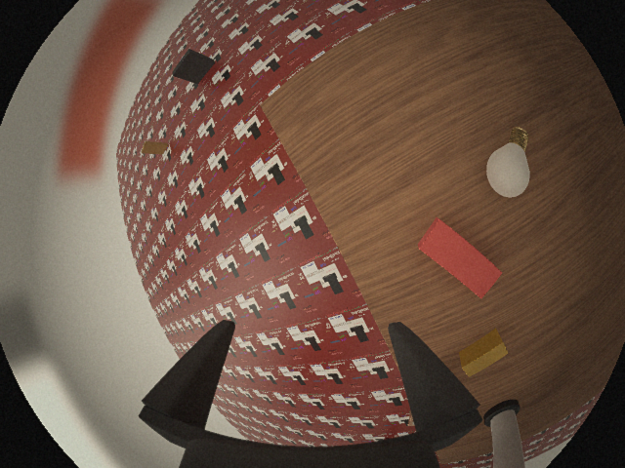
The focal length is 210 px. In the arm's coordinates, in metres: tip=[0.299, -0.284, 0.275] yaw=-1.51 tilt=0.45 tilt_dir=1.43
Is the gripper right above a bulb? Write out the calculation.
Bulb: at (510, 166)
Where the gripper would land: (374, 246)
Error right in the picture: about 0.161 m
Error up in the picture: about 0.115 m
Picture right, in the arm's axes = (cos(yaw), sin(yaw)) = (cos(-1.51), sin(-1.51)) = (0.061, -0.998)
Picture up, in the arm's axes = (-sin(yaw), cos(yaw)) = (0.998, 0.061)
Move = error right * picture right + error up * picture up = 0.161 * (0.061, -0.998) + 0.115 * (0.998, 0.061) = (0.125, -0.154) m
Goal = tip + move = (0.299, -0.284) + (0.125, -0.154) = (0.424, -0.438) m
Length of the move = sqrt(0.125^2 + (-0.154)^2) = 0.198 m
Lined up (within 0.02 m)? 0.198 >= 0.02, so no
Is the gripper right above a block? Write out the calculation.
Block: at (459, 257)
Where the gripper would land: (374, 246)
Error right in the picture: about 0.114 m
Error up in the picture: about 0.004 m
Picture right, in the arm's axes = (cos(yaw), sin(yaw)) = (cos(-1.51), sin(-1.51)) = (0.061, -0.998)
Picture up, in the arm's axes = (-sin(yaw), cos(yaw)) = (0.998, 0.061)
Move = error right * picture right + error up * picture up = 0.114 * (0.061, -0.998) + 0.004 * (0.998, 0.061) = (0.011, -0.114) m
Goal = tip + move = (0.299, -0.284) + (0.011, -0.114) = (0.310, -0.398) m
Length of the move = sqrt(0.011^2 + (-0.114)^2) = 0.115 m
Lined up (within 0.02 m)? 0.115 >= 0.02, so no
